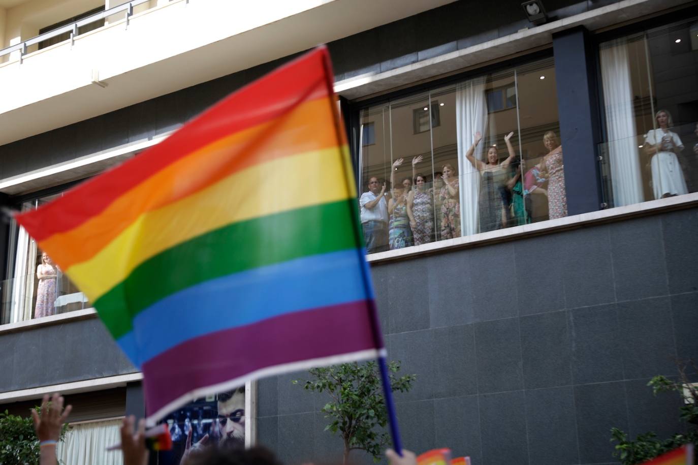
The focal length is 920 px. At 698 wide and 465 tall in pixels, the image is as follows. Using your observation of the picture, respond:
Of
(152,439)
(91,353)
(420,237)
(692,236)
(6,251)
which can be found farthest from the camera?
(6,251)

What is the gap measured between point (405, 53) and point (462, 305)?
15.5ft

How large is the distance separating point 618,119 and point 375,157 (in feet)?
14.5

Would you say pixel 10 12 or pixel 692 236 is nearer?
pixel 692 236

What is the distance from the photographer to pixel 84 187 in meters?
5.38

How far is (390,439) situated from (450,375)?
1.34 meters

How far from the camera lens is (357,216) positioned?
495 centimetres

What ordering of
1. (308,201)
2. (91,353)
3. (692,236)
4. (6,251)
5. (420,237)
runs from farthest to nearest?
1. (6,251)
2. (91,353)
3. (420,237)
4. (692,236)
5. (308,201)

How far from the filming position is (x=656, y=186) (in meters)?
12.8

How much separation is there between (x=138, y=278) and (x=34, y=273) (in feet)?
51.2

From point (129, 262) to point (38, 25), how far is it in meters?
19.1

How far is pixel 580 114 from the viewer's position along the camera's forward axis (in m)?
14.0

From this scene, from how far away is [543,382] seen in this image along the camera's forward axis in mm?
12789

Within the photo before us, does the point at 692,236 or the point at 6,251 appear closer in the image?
the point at 692,236

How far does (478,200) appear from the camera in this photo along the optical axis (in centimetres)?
1455

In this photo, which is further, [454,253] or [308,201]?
[454,253]

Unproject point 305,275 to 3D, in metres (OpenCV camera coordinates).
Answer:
(-0.24, 0.23, 5.00)

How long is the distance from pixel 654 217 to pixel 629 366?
2087mm

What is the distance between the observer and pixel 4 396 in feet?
61.6

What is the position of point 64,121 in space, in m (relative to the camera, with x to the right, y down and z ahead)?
(-6.18, -2.41, 20.00)

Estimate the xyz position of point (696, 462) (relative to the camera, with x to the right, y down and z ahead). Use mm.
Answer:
(3987, 2637, 10555)

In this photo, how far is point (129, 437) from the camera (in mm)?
3943

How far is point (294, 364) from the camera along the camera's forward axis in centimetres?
475
